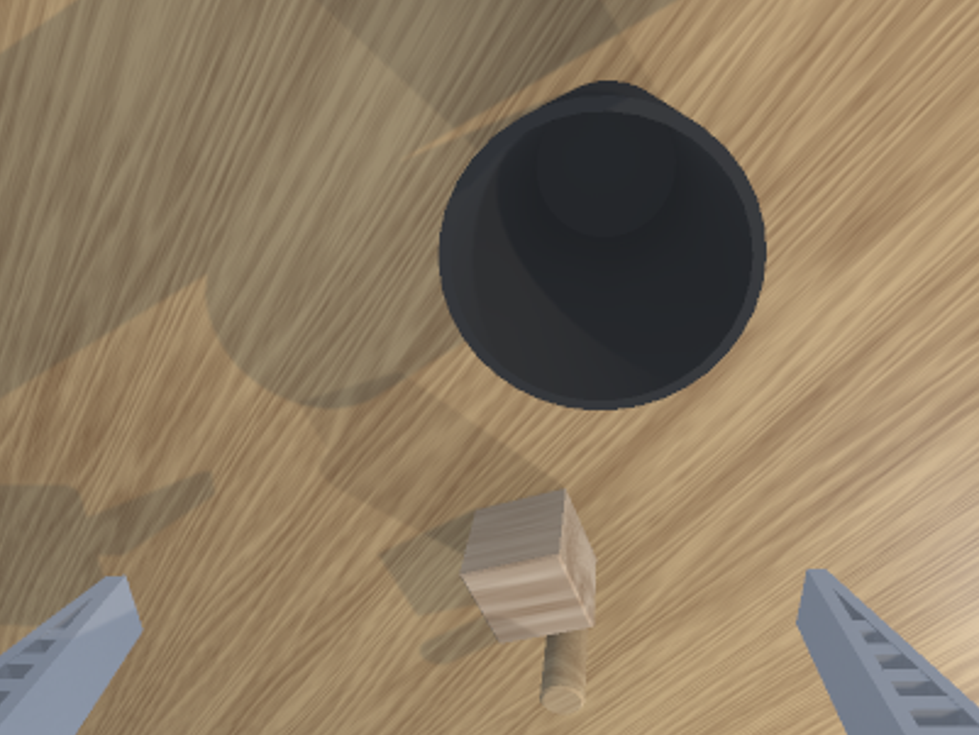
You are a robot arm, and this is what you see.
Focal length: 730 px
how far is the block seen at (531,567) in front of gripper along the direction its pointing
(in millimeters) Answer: 149 millimeters
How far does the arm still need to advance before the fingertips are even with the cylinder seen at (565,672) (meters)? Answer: 0.143 meters
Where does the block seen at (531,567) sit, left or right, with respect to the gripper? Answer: Right
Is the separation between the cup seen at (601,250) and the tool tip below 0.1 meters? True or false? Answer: False
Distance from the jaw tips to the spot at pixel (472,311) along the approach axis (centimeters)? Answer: 8.5 centimeters
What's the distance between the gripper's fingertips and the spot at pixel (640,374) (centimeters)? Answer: 9.5 centimeters
